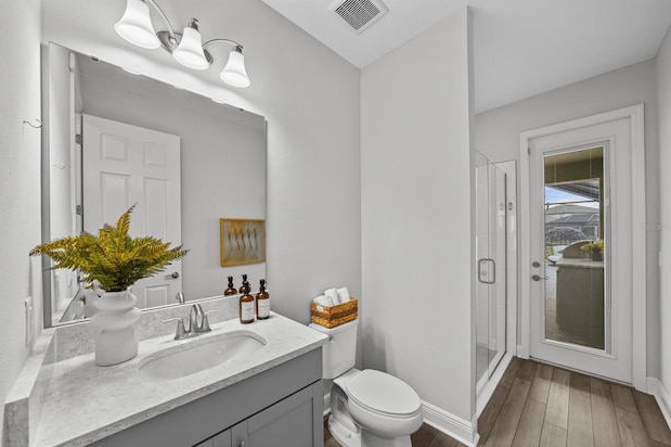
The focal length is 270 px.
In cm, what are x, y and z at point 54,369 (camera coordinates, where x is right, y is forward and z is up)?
(-96, 91, -50)

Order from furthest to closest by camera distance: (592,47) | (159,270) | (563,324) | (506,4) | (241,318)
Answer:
(563,324), (592,47), (506,4), (241,318), (159,270)

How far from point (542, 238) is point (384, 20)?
2.38 meters

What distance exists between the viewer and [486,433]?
5.62ft

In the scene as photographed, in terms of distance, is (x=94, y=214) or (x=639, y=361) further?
(x=639, y=361)

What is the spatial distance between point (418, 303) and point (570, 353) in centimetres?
180

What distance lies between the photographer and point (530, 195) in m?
2.73

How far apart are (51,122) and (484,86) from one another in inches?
120

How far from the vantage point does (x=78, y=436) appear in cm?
62

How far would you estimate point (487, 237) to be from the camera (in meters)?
2.20

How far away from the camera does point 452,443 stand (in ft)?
5.39

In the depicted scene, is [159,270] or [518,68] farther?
[518,68]

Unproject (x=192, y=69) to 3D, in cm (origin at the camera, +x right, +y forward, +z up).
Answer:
(-70, 134, 75)

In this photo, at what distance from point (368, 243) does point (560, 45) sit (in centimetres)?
202

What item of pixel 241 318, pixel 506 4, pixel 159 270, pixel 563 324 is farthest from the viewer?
pixel 563 324

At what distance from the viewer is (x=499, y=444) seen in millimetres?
1632

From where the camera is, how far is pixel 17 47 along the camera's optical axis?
2.29 ft

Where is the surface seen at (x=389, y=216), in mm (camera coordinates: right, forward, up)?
(402, 2046, 50)

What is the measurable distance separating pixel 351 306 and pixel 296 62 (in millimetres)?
1645

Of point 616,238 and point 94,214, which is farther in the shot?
point 616,238

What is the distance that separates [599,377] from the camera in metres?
2.36

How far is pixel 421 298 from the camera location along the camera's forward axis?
1.87 metres

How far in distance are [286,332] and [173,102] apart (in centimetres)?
118
